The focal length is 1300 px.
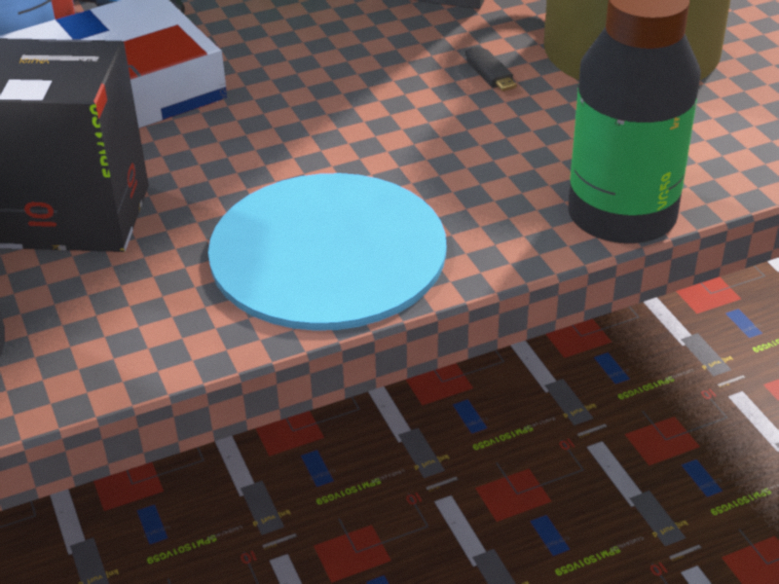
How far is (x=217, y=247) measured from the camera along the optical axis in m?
0.530

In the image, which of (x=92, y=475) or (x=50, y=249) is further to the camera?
(x=50, y=249)

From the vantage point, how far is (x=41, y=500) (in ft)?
4.056

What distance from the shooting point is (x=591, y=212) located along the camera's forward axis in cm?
53.1

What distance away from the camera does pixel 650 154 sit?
50.4cm

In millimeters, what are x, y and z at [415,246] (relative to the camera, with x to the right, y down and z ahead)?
(11, -18, 528)

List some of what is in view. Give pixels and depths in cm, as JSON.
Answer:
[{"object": "bottle", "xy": [634, 123], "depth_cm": 49.5}, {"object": "plug", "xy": [490, 68], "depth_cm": 62.7}]

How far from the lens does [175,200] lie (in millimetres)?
562

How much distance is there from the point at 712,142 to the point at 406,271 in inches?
6.58

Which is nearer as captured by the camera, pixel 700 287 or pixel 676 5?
pixel 676 5

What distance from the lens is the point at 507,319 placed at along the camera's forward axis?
1.705 ft

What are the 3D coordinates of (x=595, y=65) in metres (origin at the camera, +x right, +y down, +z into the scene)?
(0.079, -0.087, 0.497)

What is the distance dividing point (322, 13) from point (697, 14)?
0.198 meters

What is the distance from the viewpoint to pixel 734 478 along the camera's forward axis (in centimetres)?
124.0

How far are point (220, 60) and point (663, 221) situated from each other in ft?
0.725

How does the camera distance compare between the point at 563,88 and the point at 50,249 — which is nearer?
the point at 50,249

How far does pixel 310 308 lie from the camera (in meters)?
0.501

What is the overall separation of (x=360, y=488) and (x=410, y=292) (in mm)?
758
